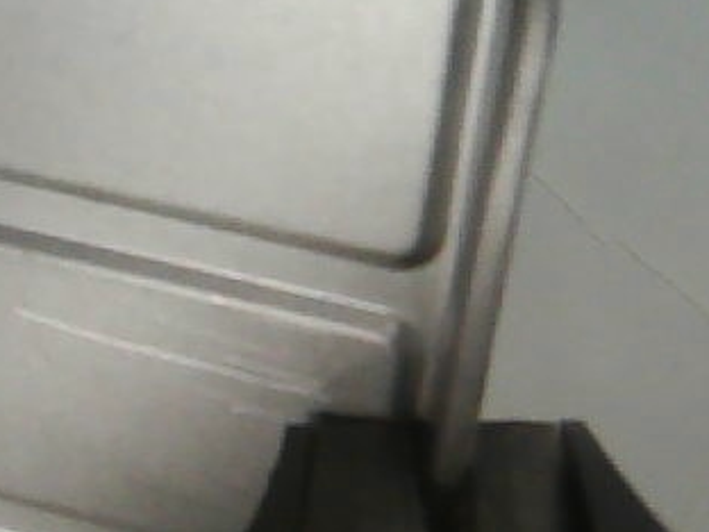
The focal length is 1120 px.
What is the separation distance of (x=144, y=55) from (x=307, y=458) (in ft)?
0.149

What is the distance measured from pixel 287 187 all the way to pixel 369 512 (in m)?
0.037

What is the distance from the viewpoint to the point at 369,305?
0.392 ft

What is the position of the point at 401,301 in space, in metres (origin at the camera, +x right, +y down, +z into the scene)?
(0.005, 0.004, 0.119)

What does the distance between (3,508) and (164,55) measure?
58 mm

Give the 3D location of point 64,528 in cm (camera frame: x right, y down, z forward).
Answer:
(-3.4, 3.1, 13.8)

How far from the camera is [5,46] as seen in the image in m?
0.116

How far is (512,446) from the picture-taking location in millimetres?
105

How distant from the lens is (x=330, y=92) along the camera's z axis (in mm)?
115

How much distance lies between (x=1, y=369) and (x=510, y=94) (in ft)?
0.216

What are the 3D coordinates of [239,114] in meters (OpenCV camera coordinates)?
(-0.012, -0.016, 0.118)

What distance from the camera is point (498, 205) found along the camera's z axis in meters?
0.114

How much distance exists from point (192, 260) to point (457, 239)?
0.094ft

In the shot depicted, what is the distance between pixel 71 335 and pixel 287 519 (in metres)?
0.042

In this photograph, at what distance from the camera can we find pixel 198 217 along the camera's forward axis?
120 millimetres

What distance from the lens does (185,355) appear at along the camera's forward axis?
12.5 cm

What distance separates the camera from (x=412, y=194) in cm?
11.7

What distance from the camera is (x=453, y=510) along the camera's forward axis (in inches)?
4.16
